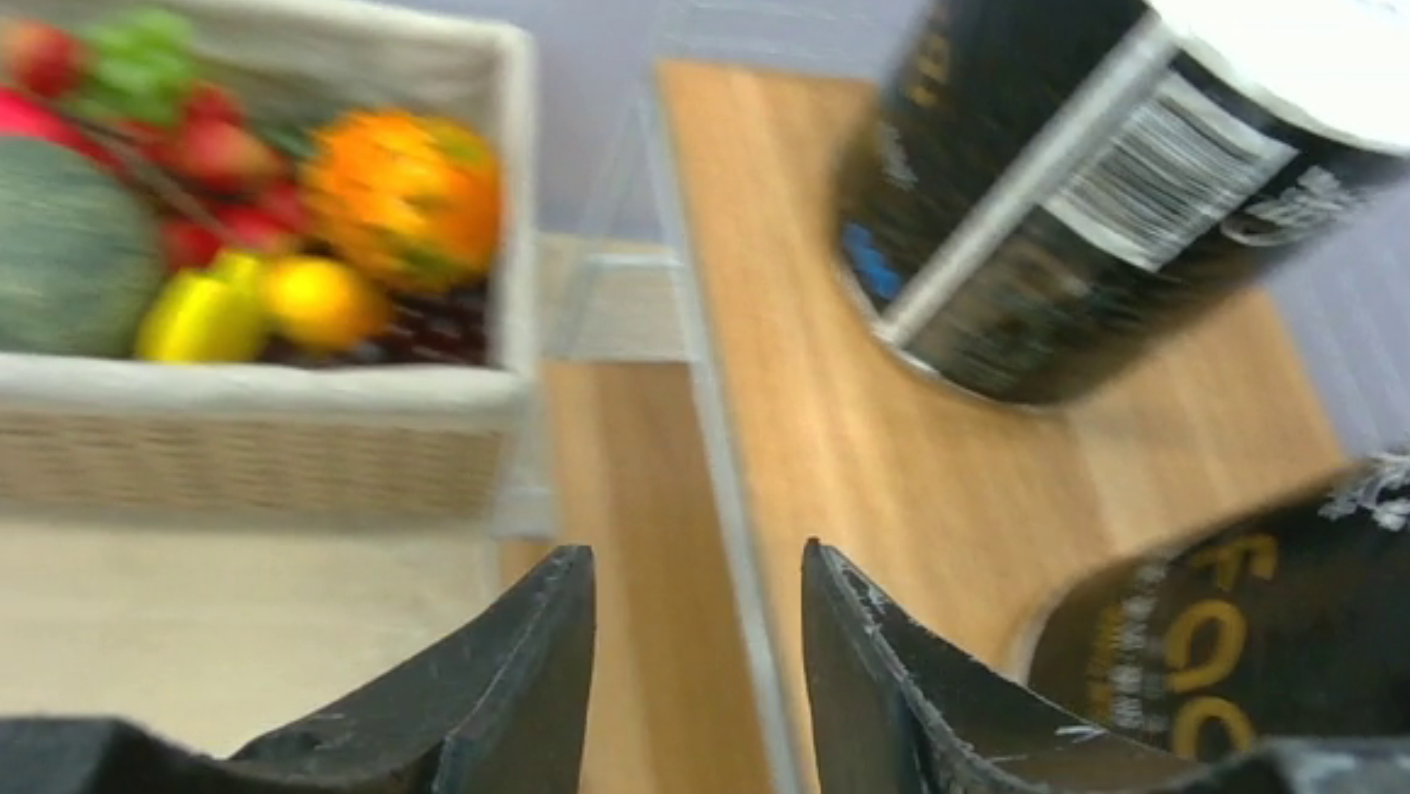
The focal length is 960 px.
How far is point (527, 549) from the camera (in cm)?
61.5
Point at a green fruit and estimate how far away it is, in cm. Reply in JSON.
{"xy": [32, 256], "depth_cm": 41.2}
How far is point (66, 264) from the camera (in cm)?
42.1
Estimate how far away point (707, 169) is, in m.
0.25
